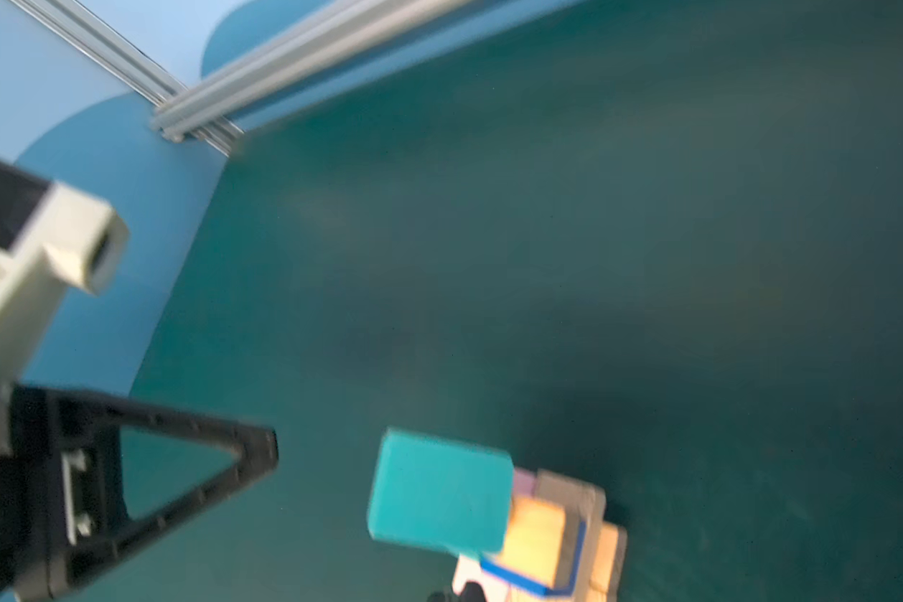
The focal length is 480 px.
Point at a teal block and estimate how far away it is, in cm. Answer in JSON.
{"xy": [445, 485], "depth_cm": 15.4}
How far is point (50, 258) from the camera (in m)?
0.182
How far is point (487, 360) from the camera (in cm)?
30.4
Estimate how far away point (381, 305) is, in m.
0.384
